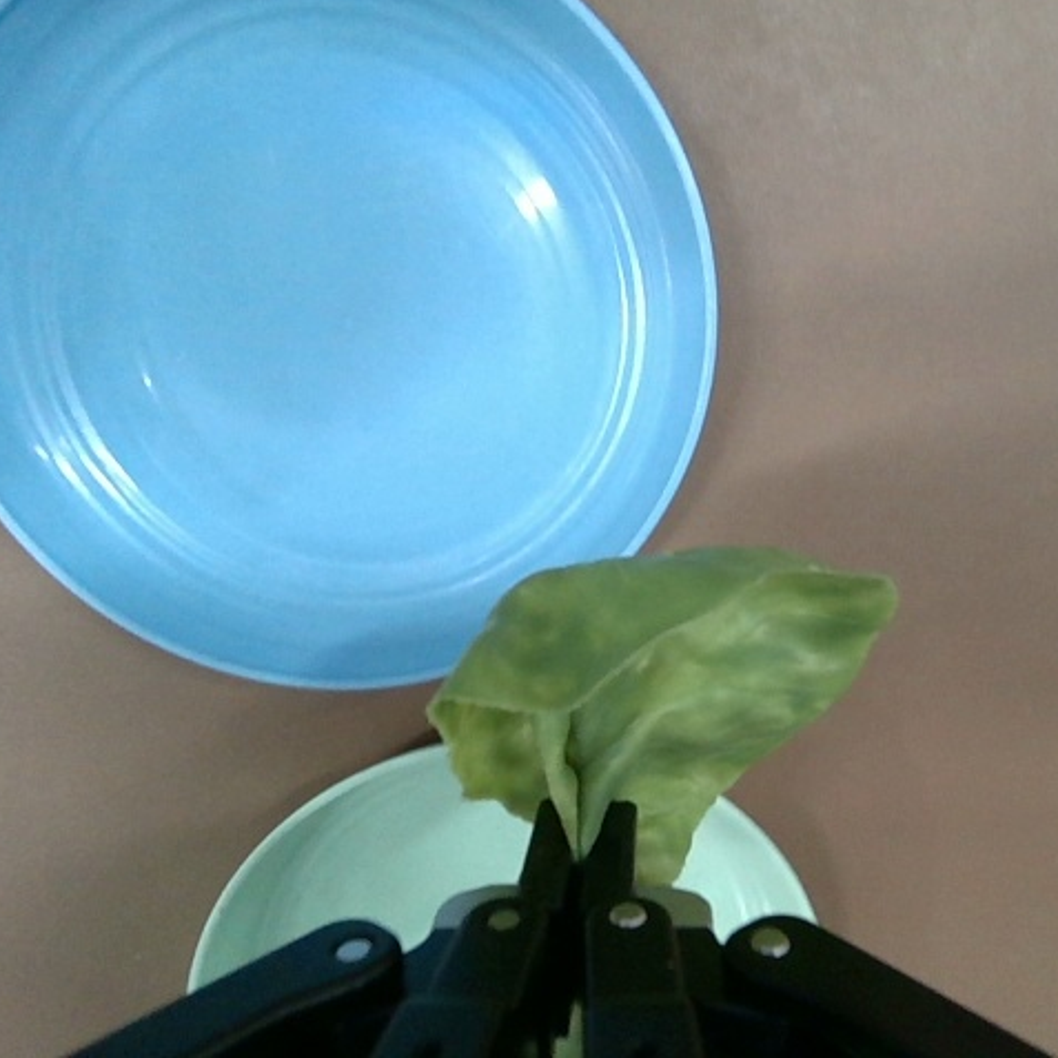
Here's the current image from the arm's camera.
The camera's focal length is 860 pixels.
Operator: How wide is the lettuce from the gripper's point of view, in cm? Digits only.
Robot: 6.8
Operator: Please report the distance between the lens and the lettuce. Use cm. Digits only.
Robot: 15.3
